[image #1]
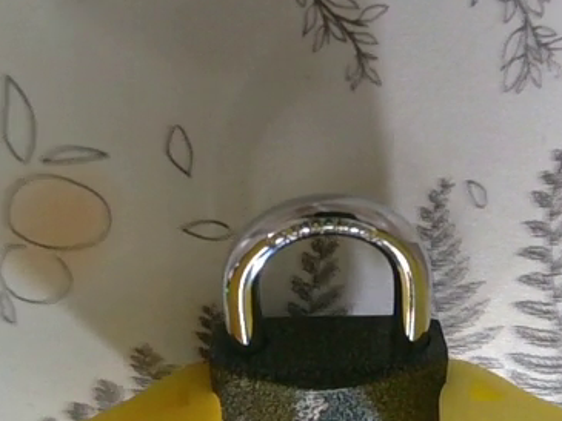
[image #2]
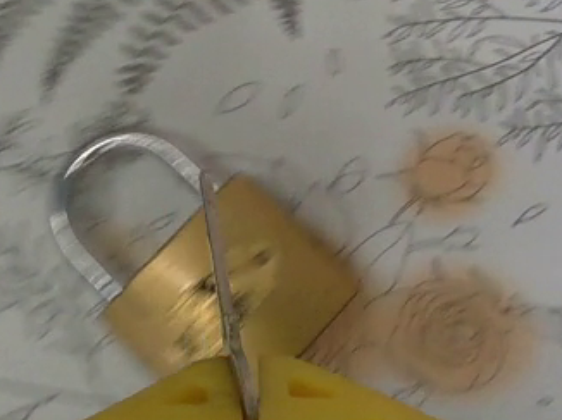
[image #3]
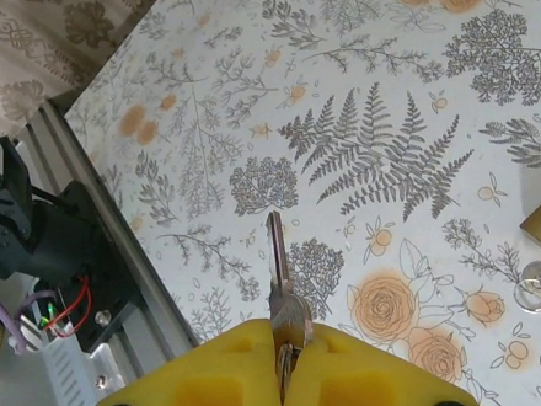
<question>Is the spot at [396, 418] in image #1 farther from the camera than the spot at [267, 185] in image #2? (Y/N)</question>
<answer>N</answer>
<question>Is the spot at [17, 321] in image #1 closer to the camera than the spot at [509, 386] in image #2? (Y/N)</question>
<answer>Y</answer>
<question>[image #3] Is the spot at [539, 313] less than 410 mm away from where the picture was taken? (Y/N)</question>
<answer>Y</answer>
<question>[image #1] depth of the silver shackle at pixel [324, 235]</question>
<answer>around 80 mm</answer>
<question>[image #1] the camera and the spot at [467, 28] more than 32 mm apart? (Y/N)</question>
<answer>Y</answer>
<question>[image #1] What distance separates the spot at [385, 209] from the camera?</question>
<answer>around 82 mm</answer>
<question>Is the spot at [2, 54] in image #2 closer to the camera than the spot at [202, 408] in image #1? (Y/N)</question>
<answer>N</answer>
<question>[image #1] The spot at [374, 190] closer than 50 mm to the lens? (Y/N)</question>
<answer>N</answer>
